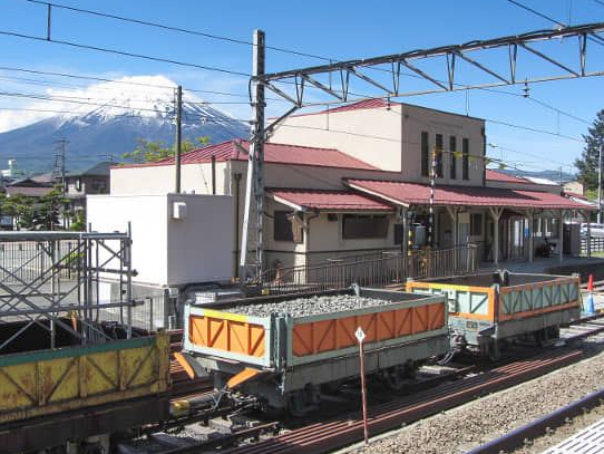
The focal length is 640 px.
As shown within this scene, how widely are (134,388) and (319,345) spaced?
3.02m

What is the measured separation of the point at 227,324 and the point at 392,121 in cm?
2150

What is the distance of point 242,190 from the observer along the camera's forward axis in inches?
917

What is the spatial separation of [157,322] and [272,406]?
913 centimetres

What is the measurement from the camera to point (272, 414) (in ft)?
33.4

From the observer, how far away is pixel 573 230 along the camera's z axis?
42.3 metres

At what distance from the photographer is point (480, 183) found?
118 feet

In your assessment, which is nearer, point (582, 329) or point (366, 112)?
point (582, 329)

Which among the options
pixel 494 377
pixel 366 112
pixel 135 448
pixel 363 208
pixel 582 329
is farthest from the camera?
pixel 366 112

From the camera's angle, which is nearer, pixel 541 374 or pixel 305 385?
pixel 305 385

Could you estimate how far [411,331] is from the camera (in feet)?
38.0

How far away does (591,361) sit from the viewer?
15.0 metres

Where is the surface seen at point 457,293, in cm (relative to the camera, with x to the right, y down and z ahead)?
(342, 147, 1406)

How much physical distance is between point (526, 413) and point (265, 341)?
4814 millimetres

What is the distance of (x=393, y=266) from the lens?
25805 mm

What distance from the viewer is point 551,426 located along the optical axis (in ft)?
33.1

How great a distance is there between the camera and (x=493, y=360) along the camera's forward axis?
14.5 m

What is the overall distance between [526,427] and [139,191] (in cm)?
2017

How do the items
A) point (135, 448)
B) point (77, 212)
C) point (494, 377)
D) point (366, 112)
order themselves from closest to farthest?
point (135, 448)
point (494, 377)
point (366, 112)
point (77, 212)

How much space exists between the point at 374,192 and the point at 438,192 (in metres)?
4.85

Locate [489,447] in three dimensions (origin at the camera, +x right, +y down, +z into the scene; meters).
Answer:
(2.56, 3.01, 8.70)

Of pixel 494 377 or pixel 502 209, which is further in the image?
pixel 502 209

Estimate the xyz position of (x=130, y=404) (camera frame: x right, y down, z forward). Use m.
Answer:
(-2.17, 2.24, 7.96)
